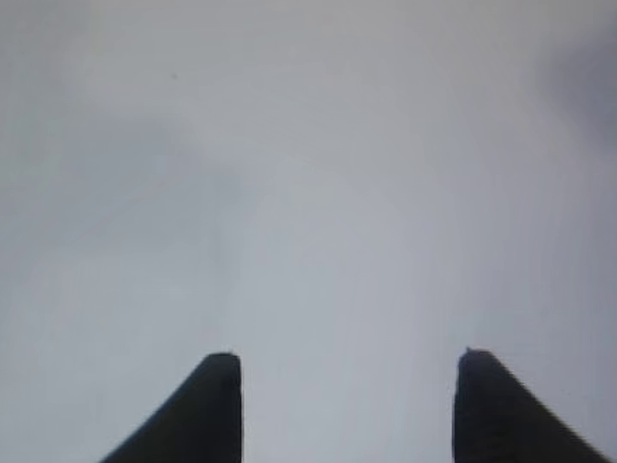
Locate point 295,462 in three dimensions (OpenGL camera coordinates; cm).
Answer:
(-0.6, -11.9, -36.1)

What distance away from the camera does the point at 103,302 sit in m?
0.386

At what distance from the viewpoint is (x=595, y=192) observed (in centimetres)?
33.7

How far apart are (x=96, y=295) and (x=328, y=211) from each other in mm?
136

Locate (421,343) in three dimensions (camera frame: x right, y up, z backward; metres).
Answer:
(0.057, -0.057, -0.351)

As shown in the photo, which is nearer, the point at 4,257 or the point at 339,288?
the point at 339,288

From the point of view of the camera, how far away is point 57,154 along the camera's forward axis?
39.5 cm

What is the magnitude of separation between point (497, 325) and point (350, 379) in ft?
0.260

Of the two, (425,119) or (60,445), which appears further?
(60,445)

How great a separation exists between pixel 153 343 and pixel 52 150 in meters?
0.123

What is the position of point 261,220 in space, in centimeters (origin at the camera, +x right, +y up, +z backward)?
(-2.5, 0.6, -37.0)

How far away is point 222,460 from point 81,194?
315 millimetres

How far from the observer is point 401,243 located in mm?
355

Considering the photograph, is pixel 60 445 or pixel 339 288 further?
pixel 60 445

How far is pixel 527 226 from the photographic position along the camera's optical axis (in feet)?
1.124

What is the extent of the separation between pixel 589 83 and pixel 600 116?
1.7cm

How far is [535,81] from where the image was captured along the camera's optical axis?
34.5 cm

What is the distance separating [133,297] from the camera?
0.383 meters

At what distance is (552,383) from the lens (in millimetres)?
337

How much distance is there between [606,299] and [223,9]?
249mm

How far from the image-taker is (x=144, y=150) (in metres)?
0.385
